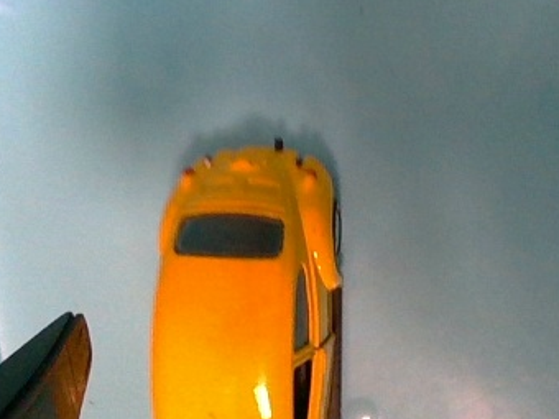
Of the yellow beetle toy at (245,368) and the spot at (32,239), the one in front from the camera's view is the yellow beetle toy at (245,368).
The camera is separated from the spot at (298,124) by 18 cm.
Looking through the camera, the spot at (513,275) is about 17 cm away.
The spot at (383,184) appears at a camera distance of 18 cm.
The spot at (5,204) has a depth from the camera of 21 cm.
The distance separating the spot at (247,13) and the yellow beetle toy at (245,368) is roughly 10 cm.
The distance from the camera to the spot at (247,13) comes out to 18 cm.
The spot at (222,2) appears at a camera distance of 18 cm.
